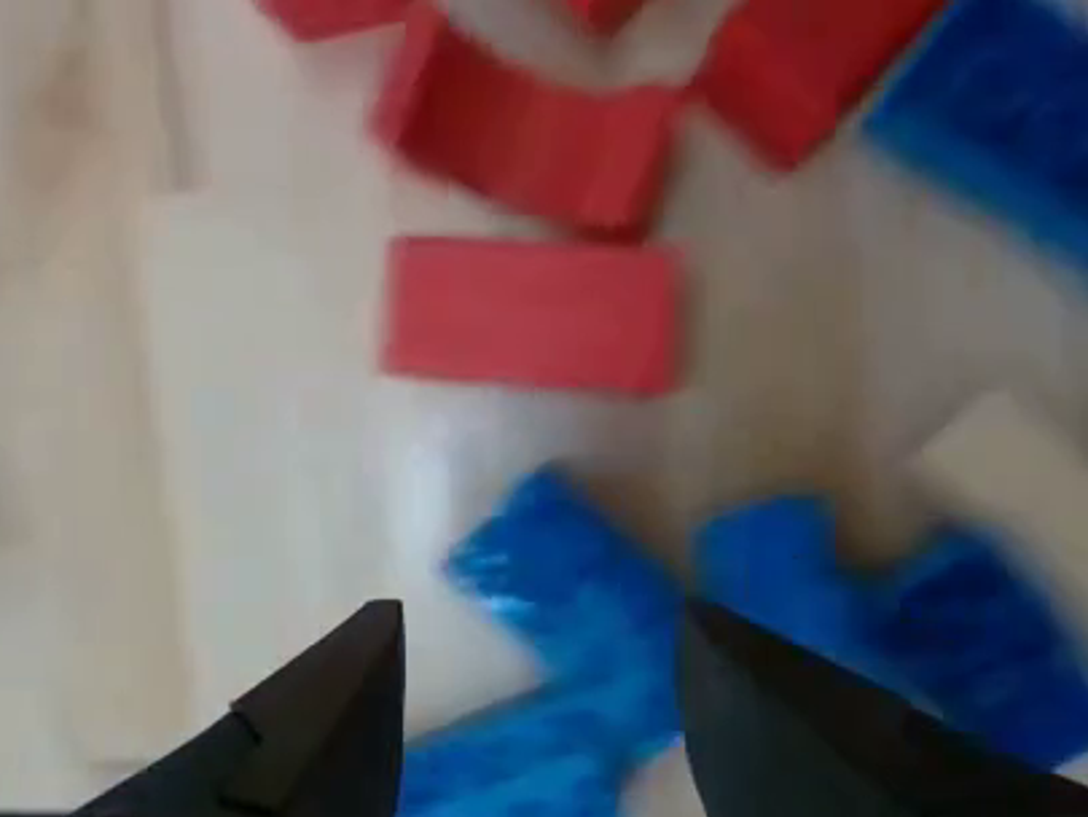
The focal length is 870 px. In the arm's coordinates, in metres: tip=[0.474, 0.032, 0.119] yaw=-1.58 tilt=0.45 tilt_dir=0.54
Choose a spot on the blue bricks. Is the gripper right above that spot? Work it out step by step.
Blue bricks: pixel (589, 670)
Going straight down, the gripper lands at: (600, 590)
Offset right in the picture ≈ -0.002 m
Offset up in the picture ≈ -0.018 m
Picture right, in the arm's axes = (cos(yaw), sin(yaw)) = (cos(-1.58), sin(-1.58)) = (-0.009, -1.000)
Picture up, in the arm's axes = (-sin(yaw), cos(yaw)) = (1.000, -0.009)
Move = offset right × picture right + offset up × picture up = -0.002 × (-0.009, -1.000) + (-0.018) × (1.000, -0.009) = (-0.018, 0.002) m
New position = tip + move = (0.474, 0.032) + (-0.018, 0.002) = (0.456, 0.034) m
Distance to move = √((-0.018)² + 0.002²) = 0.018 m
Lined up (within 0.02 m)? 0.018 < 0.02, so yes
